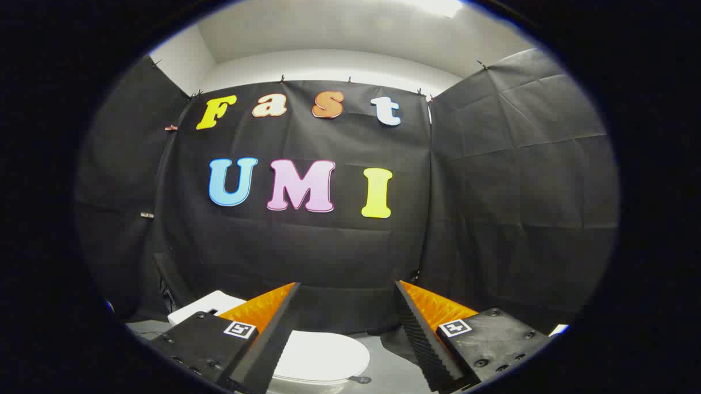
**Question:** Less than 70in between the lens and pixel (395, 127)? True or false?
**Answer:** true

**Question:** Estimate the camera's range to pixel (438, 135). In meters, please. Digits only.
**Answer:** 1.027

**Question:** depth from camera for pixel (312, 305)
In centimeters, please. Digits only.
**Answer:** 90.4

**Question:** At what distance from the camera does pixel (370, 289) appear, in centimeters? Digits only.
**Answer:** 96.0

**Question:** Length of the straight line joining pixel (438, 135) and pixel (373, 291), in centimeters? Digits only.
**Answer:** 118.0

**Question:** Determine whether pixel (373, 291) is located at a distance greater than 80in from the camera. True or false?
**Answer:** false

